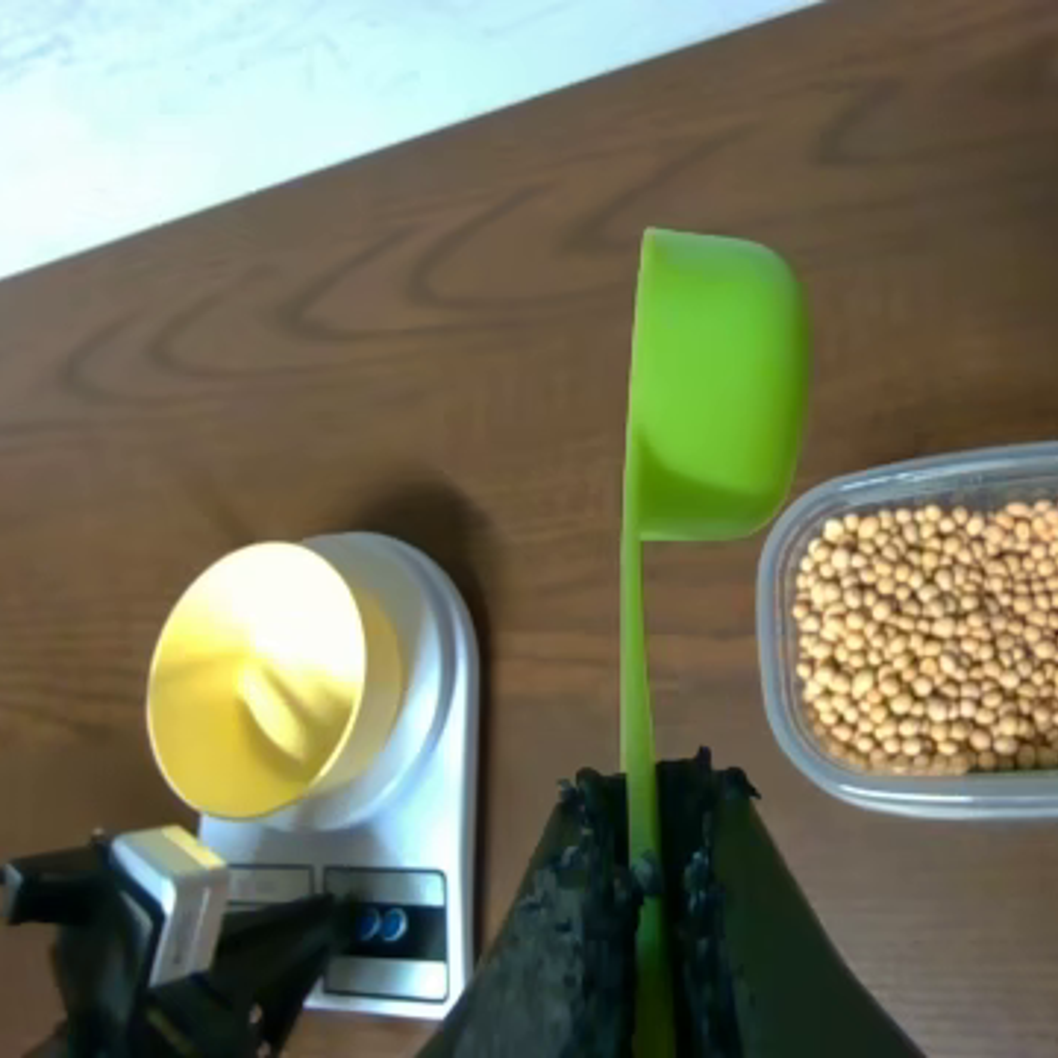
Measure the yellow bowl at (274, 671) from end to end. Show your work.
Physical span ≈ 11.3 cm
Edge pixels: (221, 563), (313, 793)
Apparent span = √((313 - 221)² + (793 - 563)²) = 248 px
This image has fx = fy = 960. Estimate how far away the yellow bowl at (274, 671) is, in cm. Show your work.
Distance from the camera = focal length × physical span / apparent span = 960 × 11.3 / 248 = 43.7 cm
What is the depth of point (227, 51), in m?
0.52
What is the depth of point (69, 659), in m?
0.58
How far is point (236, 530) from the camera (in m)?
0.55
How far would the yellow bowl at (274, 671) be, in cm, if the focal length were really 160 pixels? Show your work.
Distance from the camera = focal length × physical span / apparent span = 160 × 11.3 / 248 = 7.3 cm
